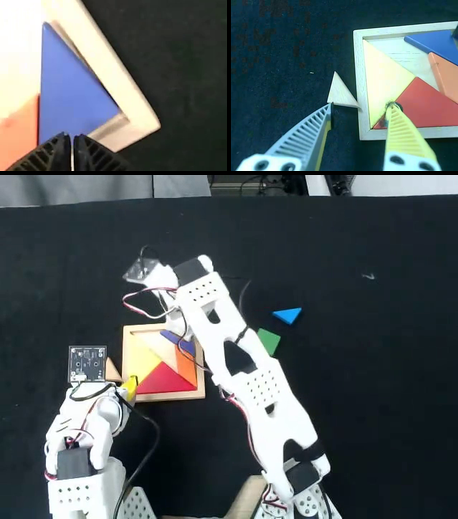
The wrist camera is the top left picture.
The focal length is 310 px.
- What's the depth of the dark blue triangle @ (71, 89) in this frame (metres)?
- About 0.137 metres.
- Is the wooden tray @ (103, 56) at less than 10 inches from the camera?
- Yes.
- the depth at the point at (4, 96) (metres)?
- About 0.138 metres.
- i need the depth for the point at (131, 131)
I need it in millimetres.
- About 147 millimetres.
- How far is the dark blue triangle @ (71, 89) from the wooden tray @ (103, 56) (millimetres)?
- About 21 millimetres.
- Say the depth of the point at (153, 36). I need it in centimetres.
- About 13.3 centimetres.
